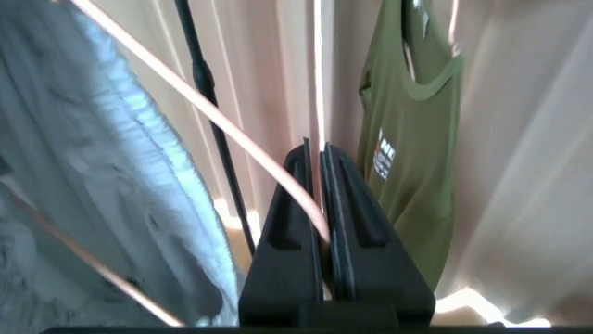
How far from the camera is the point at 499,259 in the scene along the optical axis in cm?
71.3
